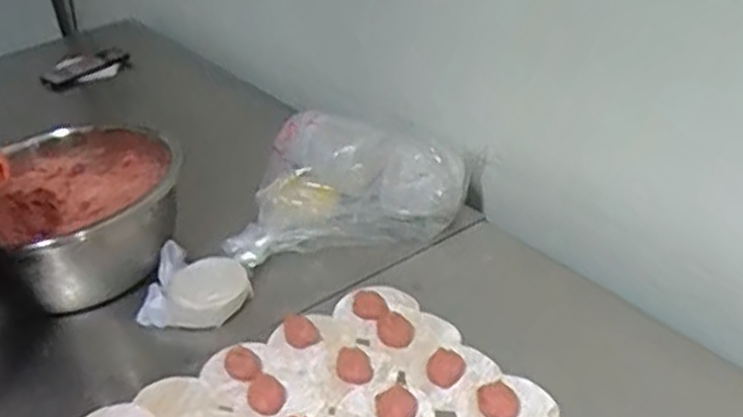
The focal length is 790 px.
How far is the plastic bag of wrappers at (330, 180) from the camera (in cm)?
100.0
